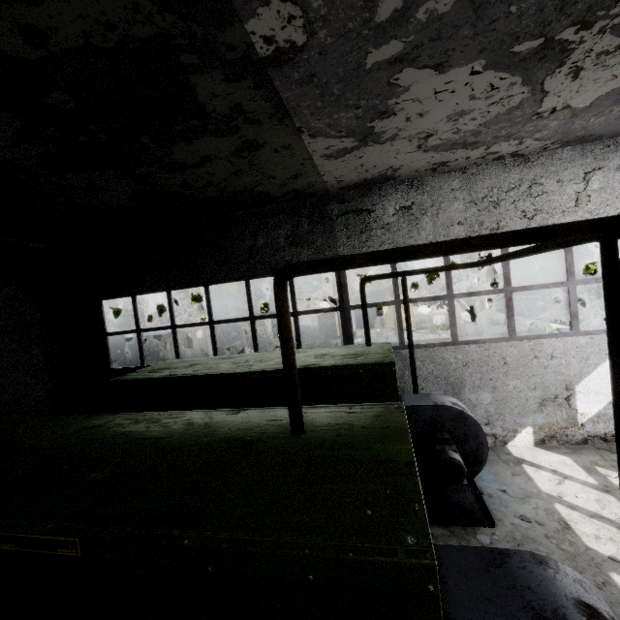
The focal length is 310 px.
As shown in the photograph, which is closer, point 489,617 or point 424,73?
point 489,617

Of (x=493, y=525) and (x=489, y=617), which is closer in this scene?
(x=489, y=617)

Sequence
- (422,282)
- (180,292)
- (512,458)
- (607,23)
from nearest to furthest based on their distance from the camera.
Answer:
(607,23) < (512,458) < (422,282) < (180,292)

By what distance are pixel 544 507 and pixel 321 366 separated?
475 centimetres

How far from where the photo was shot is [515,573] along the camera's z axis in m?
2.39

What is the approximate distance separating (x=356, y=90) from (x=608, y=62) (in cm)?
344

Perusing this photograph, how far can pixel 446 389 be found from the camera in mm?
7898

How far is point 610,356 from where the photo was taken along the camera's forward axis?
2.81 metres

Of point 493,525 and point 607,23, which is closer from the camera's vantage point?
point 607,23

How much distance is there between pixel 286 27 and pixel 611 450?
10.0 m

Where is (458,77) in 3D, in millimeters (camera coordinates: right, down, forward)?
(1973, -3091, 4113)

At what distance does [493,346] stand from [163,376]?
25.0ft

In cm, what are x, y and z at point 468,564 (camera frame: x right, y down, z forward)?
(129, 206, 252)

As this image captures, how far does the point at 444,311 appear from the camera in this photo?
1143 inches

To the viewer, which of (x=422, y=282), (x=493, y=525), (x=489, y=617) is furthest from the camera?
(x=422, y=282)

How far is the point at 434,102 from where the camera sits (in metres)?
4.62

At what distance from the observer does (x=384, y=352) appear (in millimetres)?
6102

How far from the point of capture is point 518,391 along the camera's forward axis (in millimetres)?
7531

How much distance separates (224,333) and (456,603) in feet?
74.2

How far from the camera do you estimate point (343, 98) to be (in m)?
4.27

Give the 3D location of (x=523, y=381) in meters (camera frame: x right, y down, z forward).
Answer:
(5.17, 1.72, 7.50)

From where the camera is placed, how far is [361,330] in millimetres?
30844

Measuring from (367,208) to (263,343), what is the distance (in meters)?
19.5
